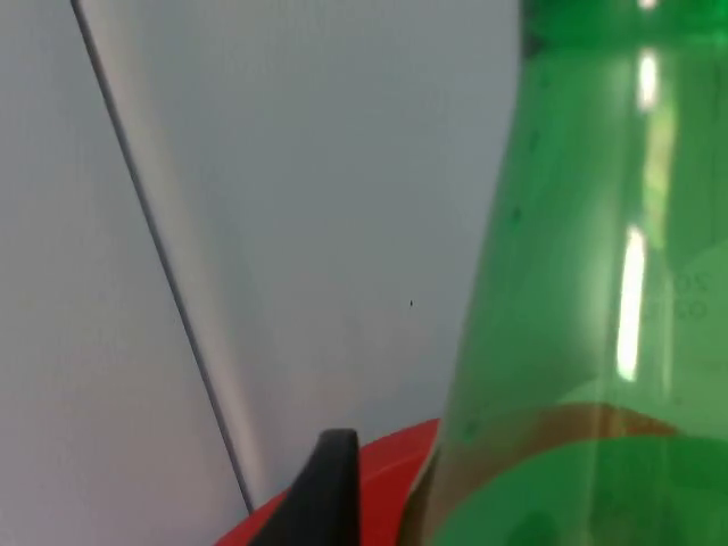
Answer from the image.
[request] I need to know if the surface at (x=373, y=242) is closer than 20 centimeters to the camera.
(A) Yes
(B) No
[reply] (B)
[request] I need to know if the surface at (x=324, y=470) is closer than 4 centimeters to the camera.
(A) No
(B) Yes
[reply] (A)
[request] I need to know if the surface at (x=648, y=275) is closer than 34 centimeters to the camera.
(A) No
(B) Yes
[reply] (A)
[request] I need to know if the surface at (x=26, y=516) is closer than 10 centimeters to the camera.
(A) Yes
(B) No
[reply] (B)
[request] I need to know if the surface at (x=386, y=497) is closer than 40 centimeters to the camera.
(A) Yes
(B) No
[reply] (A)
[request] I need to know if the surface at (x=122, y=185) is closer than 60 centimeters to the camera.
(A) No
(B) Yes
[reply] (B)
